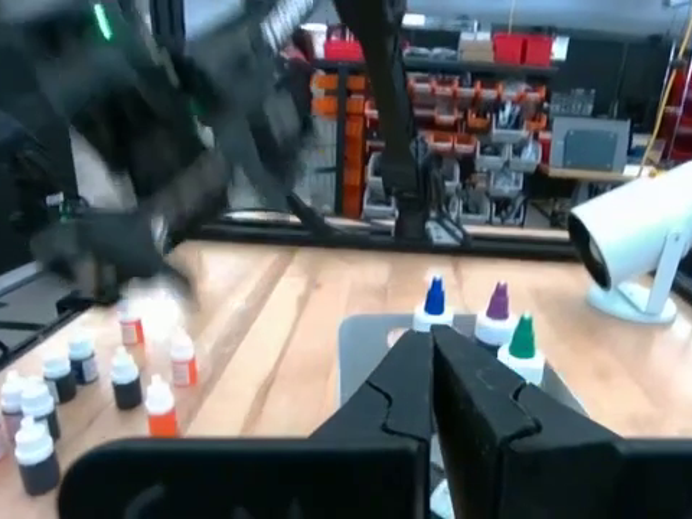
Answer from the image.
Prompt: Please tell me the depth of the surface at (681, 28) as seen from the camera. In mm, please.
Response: 4030 millimetres

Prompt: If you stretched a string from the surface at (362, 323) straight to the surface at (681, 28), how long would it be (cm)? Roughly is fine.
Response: 525 centimetres

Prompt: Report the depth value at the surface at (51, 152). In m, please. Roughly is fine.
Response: 0.77 metres

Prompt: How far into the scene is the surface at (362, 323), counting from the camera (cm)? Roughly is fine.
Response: 35 centimetres

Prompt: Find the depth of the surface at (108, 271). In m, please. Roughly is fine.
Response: 0.29 metres

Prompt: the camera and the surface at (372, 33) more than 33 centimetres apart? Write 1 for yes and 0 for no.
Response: 1

